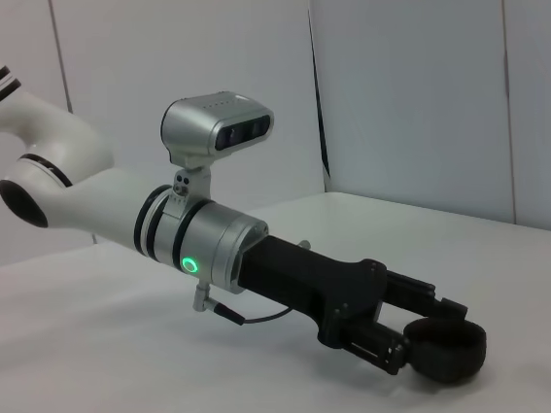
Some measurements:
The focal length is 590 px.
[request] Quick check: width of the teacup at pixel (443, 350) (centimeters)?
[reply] I'd say 5.1 cm.
